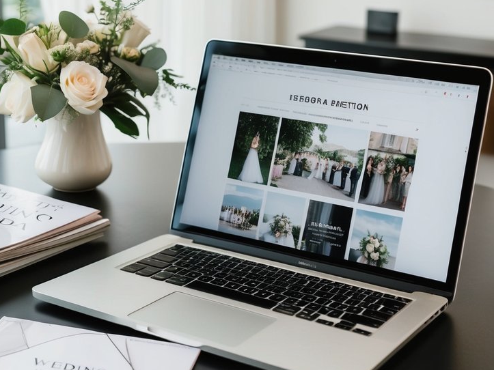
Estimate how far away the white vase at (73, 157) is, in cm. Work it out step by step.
Opposite edges: (65, 111), (65, 192)
Real size ≈ 13.0 cm
Size in pixels = 192 - 111 = 81 px
Focal length ≈ 770 px
Distance = focal length × real size / size in pixels = 770 × 13.0 / 81 = 123.6 cm
